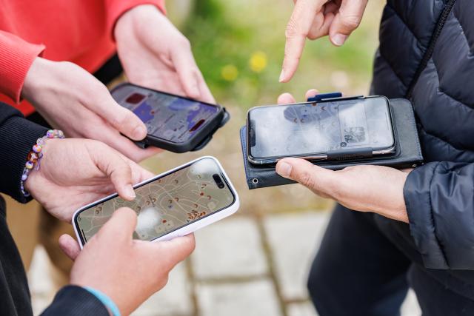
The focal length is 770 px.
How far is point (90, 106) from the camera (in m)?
0.719
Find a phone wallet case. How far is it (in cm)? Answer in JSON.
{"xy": [392, 160], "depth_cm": 64.7}
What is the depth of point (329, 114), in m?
0.688
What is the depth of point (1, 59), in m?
0.682
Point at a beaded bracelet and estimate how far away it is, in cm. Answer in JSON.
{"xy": [37, 156], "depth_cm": 67.1}
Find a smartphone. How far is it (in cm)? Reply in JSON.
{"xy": [167, 203], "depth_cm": 68.6}
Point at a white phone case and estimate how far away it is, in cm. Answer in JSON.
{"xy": [189, 226], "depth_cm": 65.4}
